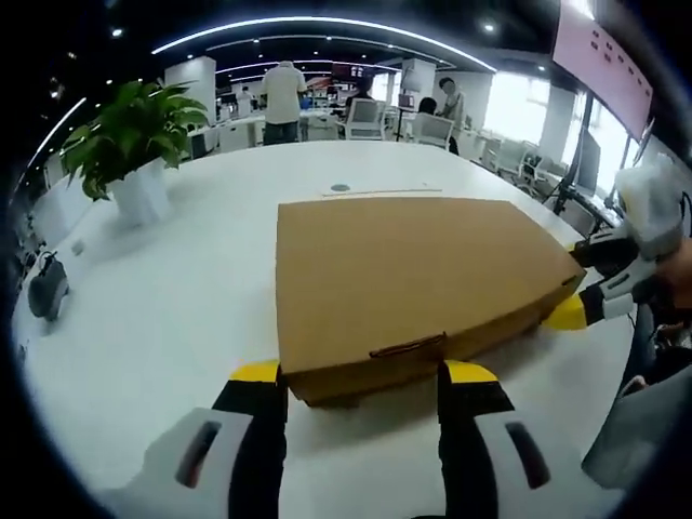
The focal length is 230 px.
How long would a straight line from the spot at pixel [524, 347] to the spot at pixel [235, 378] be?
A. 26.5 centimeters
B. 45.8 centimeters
A. 26.5 centimeters
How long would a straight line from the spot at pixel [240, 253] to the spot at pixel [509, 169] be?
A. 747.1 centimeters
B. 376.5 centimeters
B. 376.5 centimeters
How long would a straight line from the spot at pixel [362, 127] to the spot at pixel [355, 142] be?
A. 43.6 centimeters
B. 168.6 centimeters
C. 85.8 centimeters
B. 168.6 centimeters
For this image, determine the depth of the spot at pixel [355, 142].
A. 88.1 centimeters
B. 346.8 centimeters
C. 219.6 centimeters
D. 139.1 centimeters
A. 88.1 centimeters
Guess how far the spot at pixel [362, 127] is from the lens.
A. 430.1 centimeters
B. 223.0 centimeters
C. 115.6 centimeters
B. 223.0 centimeters
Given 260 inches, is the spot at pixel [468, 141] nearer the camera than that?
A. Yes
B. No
A. Yes
